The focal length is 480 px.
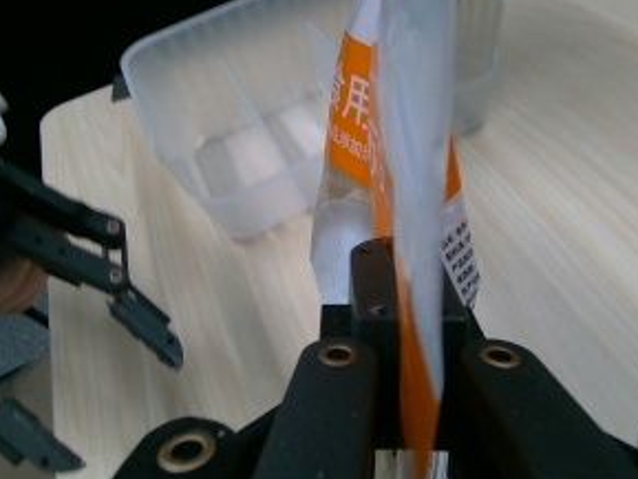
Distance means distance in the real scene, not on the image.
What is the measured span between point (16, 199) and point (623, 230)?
0.319 m

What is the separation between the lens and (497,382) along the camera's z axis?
0.064 metres

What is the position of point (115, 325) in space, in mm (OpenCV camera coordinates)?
(-130, 55, 313)

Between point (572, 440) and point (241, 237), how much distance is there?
0.950 feet

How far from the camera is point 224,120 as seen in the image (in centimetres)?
40.5

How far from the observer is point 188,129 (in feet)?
1.290

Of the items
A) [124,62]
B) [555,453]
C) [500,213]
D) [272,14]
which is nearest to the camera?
[555,453]

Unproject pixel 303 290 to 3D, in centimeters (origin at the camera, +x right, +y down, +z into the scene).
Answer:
(-0.9, 3.2, 30.1)

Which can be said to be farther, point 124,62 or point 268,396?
point 124,62

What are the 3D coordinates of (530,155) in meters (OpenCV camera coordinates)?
(0.149, -0.059, 0.330)

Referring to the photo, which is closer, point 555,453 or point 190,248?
point 555,453

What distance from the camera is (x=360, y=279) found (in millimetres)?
92

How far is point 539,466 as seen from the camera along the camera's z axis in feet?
0.161

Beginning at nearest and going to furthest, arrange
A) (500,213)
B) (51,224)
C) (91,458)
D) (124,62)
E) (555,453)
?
(555,453) < (51,224) < (91,458) < (500,213) < (124,62)

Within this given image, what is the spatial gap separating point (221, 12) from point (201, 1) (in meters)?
0.623

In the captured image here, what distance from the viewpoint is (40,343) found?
113.6 centimetres

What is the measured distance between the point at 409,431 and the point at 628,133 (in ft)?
1.101

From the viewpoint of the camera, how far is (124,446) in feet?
0.859

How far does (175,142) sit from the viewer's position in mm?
366

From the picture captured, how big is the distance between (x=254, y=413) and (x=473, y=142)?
241 mm

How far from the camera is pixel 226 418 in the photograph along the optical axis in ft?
0.855

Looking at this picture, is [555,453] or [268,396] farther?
[268,396]

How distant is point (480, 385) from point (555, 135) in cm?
32.5
